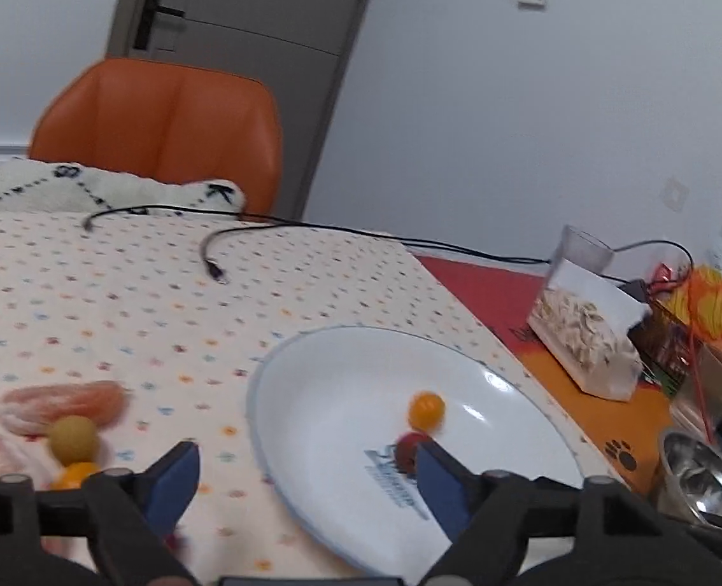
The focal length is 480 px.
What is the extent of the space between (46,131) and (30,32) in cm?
86.9

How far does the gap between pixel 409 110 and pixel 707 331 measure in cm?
107.1

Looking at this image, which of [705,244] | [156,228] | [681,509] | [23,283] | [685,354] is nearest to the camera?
[681,509]

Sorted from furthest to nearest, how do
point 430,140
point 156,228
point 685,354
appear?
point 430,140, point 685,354, point 156,228

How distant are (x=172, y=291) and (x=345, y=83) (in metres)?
1.579

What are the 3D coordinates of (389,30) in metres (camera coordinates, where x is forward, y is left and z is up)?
(1.484, -0.120, 0.925)

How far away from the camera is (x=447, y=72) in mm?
1250

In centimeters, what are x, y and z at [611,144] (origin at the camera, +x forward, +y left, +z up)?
(84.3, -51.9, 31.2)

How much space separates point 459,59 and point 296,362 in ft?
3.998

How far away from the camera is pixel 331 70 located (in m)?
1.696

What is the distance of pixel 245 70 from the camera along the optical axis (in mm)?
1543

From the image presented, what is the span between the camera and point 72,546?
0.147 meters

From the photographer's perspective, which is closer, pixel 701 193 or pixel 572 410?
pixel 572 410

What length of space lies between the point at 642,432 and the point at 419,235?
982mm

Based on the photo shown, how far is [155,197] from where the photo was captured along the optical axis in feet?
2.361

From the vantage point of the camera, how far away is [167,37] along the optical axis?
1.340m

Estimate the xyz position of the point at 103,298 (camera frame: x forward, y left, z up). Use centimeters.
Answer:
(31.8, 19.2, -0.1)

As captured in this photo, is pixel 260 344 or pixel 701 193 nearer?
pixel 260 344

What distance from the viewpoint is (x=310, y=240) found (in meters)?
0.556

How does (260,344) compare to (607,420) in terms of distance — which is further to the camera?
(607,420)

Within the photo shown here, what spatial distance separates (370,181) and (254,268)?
1.178 meters

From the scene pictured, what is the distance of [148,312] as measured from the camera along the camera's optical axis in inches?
12.80

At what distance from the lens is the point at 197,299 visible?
14.29 inches
